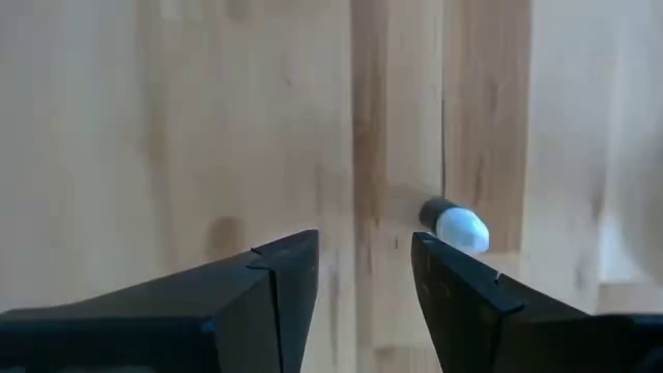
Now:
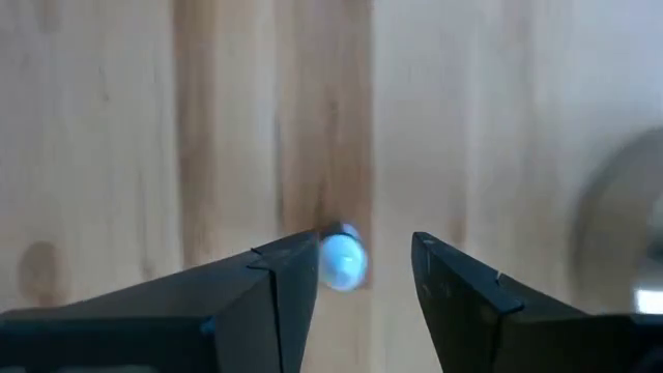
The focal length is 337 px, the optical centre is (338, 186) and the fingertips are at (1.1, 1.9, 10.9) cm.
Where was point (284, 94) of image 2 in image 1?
[450, 79]
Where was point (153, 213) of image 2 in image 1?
[329, 188]
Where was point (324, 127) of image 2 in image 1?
[485, 109]
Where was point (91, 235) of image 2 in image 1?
[271, 209]
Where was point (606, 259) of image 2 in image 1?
out of view
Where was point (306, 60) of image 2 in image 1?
[470, 49]
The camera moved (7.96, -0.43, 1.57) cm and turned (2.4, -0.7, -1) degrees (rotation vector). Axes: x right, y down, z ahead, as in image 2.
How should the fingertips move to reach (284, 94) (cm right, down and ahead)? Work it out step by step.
In image 1: (450, 79)
Lens distortion: small
With the camera's turn undone = (450, 79) rotated by (-2.4, 0.7, 1) degrees = (455, 96)
Parallax in x = 455 - 284 = 171 px
Pixels from centre = 455 - 338 = 117 px
Depth = (focal length · move right - pixels from centre · move ahead) / parallax = (337 · 7.96 - 117 · 1.57) / 171 = (2682.52 - 183.69) / 171 = 2498.83 / 171 = 14.6 cm
Right of the camera = (x - centre x) · depth / focal length = (284 - 338) · 14.6 / 337 = -2.3 cm
Down from the camera = (y - centre y) · depth / focal length = (94 - 186) · 14.6 / 337 = -4.0 cm
From the fingertips = (right, down, depth) - fingertips = (-2.3, -4.0, 14.6) - (1.1, 1.9, 10.9) = (-3.4, -5.9, 3.7) cm
Between the fingers? no
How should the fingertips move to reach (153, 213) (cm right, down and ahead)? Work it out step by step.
In image 1: (329, 188)
Lens distortion: small
With the camera's turn undone = (329, 188) rotated by (-2.4, 0.7, 1) degrees = (333, 202)
Parallax in x = 333 - 153 = 180 px
Pixels from centre = 333 - 338 = -5 px
Depth = (focal length · move right - pixels from centre · move ahead) / parallax = (337 · 7.96 - (-5) · 1.57) / 180 = (2682.52 - (-7.85)) / 180 = 2690.37 / 180 = 14.9 cm
Right of the camera = (x - centre x) · depth / focal length = (153 - 338) · 14.9 / 337 = -8.2 cm
Down from the camera = (y - centre y) · depth / focal length = (213 - 186) · 14.9 / 337 = 1.2 cm
From the fingertips = (right, down, depth) - fingertips = (-8.2, 1.2, 14.9) - (1.1, 1.9, 10.9) = (-9.3, -0.7, 4.0) cm
Between the fingers? no
